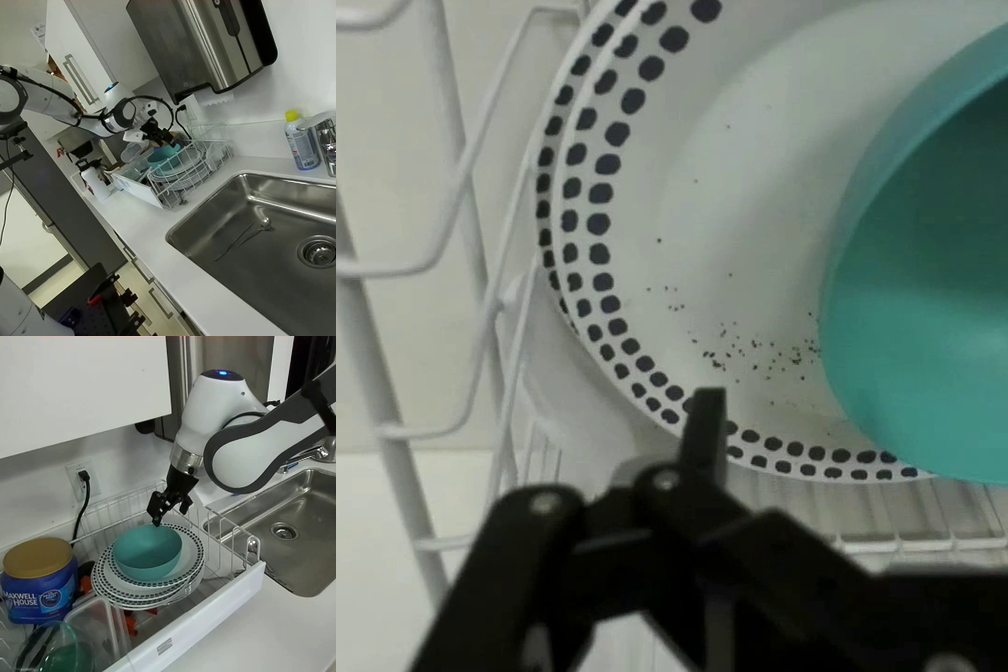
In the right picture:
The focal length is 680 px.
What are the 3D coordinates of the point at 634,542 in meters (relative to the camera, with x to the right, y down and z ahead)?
(-0.006, 0.034, 0.114)

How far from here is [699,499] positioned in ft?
0.363

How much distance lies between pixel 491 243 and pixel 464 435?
0.141m

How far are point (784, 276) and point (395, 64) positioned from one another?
0.593 ft

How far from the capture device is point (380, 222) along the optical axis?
13.68 inches

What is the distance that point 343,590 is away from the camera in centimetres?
37.7

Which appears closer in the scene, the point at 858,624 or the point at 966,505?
the point at 858,624

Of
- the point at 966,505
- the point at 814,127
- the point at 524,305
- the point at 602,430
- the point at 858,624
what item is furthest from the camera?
the point at 966,505

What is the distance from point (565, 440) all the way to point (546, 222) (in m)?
0.088

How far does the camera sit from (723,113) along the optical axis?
223mm

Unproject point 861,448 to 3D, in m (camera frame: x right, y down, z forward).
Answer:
(0.094, 0.056, 0.329)

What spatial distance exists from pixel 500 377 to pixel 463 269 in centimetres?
9.9

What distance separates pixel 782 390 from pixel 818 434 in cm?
3.4

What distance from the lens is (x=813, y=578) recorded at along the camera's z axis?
0.084 meters

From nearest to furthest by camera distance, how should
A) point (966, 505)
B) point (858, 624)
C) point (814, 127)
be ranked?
point (858, 624) < point (814, 127) < point (966, 505)

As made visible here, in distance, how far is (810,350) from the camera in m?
0.292

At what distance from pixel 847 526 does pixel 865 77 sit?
10.85 inches

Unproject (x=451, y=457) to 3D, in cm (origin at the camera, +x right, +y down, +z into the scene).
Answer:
(-13.2, 7.4, 44.3)

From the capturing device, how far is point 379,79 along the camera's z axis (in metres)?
0.303

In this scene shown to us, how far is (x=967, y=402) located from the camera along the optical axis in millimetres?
246

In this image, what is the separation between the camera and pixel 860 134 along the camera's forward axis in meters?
0.225

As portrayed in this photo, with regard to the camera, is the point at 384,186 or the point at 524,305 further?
the point at 384,186
